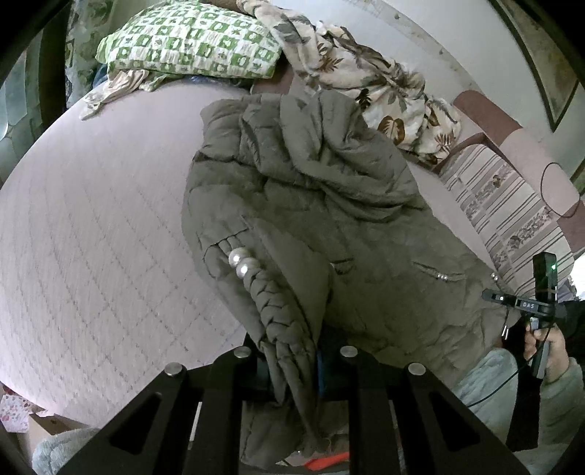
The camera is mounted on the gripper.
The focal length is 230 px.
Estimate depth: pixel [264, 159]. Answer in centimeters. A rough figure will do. 27
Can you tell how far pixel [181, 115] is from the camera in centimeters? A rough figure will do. 37
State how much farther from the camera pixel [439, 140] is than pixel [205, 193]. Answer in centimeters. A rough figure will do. 56
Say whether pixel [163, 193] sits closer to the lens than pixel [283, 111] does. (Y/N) Y
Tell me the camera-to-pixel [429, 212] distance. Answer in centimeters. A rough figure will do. 47
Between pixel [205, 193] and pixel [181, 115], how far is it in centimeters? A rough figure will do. 36
